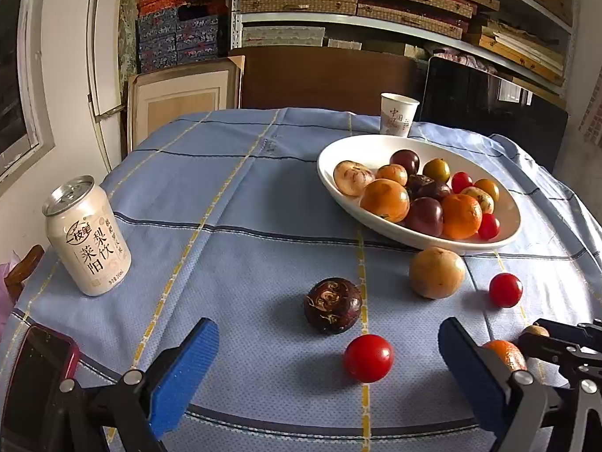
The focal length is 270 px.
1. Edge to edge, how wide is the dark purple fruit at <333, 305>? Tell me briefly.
Looks like 3.9 centimetres.
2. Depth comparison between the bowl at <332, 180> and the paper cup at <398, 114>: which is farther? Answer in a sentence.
The paper cup sits farther back.
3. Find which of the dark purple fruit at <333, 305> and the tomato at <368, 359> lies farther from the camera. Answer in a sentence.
It's the dark purple fruit.
